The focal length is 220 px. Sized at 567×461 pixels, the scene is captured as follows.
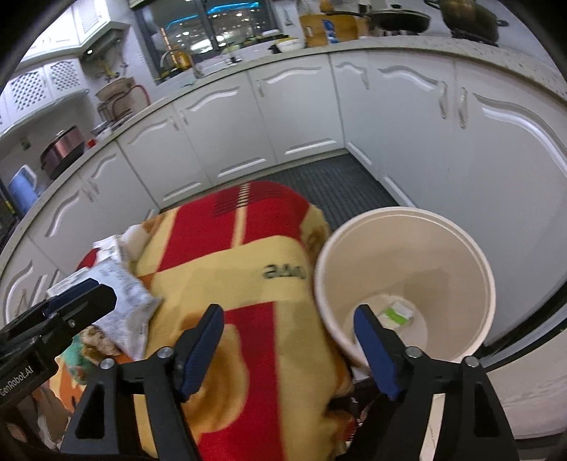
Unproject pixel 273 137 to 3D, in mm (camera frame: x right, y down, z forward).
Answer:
(-70, -692, 1189)

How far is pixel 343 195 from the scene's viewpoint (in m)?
1.063

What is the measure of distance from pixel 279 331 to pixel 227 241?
0.449 feet

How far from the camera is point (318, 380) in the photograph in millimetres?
161

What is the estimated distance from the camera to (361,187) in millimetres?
1064

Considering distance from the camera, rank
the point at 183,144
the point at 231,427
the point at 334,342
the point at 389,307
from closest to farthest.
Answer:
1. the point at 231,427
2. the point at 334,342
3. the point at 389,307
4. the point at 183,144

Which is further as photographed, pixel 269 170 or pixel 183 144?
pixel 269 170

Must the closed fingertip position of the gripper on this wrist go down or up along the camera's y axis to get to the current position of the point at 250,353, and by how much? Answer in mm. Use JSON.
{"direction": "down", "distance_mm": 50}

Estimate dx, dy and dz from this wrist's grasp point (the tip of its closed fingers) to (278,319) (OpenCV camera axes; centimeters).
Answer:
(-0.7, 2.3, 5.8)

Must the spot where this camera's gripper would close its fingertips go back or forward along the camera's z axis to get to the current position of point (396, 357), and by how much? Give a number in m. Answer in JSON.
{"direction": "back", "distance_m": 0.060}

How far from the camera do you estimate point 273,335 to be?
17.9 cm

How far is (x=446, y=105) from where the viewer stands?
0.341 metres

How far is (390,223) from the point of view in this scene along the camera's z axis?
333 millimetres

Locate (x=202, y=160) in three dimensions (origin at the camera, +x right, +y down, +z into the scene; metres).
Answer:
(-0.514, -0.575, 1.216)

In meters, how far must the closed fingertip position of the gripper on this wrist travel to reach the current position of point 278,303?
0.069

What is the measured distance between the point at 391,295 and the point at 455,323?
19.4 centimetres

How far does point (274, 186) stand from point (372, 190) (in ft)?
2.764

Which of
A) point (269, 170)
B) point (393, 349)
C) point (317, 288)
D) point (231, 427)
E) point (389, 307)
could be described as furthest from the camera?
point (269, 170)

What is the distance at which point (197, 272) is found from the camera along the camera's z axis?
0.248 metres

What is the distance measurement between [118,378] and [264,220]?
242 mm

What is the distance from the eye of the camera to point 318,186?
3.829 ft

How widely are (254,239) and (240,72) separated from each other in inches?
44.63

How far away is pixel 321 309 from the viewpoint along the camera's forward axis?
250 millimetres

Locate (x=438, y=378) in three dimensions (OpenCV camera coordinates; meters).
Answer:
(0.058, 0.048, 0.057)

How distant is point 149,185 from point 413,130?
5.010ft

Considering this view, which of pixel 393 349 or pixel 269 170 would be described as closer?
pixel 393 349

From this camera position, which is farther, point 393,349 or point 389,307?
point 389,307
